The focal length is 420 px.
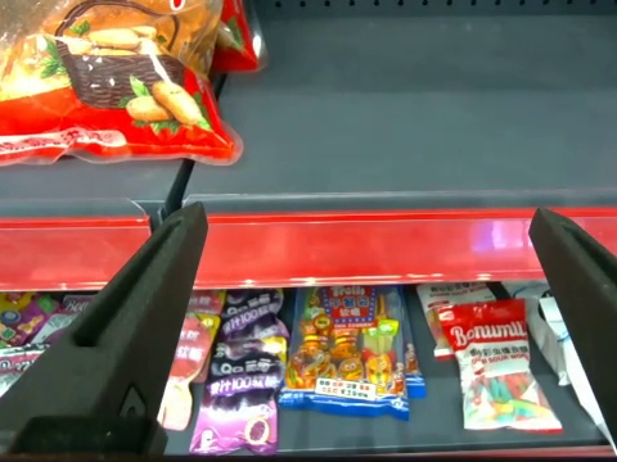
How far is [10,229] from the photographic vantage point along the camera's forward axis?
23.0 cm

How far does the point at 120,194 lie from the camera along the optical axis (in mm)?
236

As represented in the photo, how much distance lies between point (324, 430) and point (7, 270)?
423 millimetres

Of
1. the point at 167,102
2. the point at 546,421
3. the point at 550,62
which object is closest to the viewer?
the point at 167,102

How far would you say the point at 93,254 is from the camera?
0.236 meters

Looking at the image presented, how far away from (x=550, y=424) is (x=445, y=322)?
17.9 centimetres

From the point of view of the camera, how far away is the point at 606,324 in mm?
89

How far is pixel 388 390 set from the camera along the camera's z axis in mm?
539

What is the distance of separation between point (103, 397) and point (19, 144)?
0.798ft

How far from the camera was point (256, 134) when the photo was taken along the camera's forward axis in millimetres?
277

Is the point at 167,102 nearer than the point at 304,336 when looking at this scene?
Yes

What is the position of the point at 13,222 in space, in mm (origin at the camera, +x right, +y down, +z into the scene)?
(-154, -4, 230)

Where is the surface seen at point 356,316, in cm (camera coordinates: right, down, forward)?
(7.3, 12.8, 62.4)

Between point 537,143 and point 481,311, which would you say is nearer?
point 537,143

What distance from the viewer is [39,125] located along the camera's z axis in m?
0.255

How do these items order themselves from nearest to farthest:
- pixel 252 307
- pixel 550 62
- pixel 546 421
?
pixel 550 62
pixel 546 421
pixel 252 307

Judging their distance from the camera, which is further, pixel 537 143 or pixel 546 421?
pixel 546 421

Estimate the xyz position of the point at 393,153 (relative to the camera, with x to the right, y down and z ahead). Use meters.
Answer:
(0.053, -0.047, 0.254)

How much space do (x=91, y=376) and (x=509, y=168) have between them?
233 mm

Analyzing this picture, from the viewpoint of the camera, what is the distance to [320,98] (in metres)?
0.309

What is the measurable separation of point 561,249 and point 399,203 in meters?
0.119

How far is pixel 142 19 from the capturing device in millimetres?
247

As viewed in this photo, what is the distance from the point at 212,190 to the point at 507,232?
162 mm
